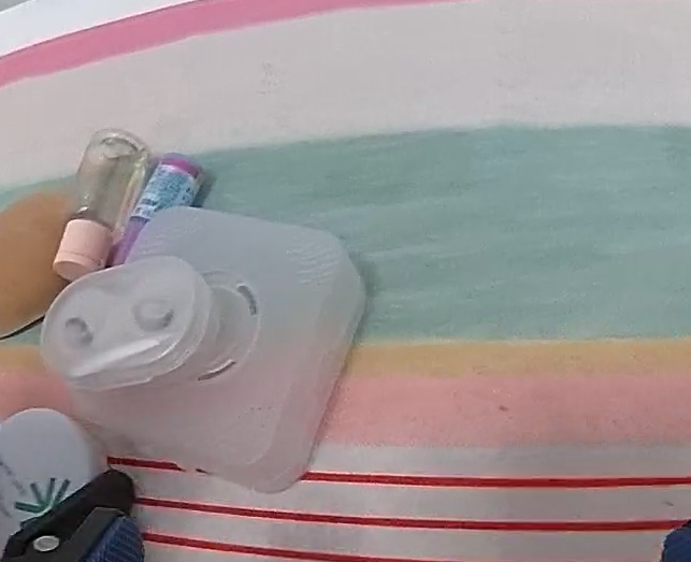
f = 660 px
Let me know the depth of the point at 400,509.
approximately 181 mm

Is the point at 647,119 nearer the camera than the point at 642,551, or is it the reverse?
the point at 642,551

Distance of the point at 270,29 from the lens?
approximately 302 mm

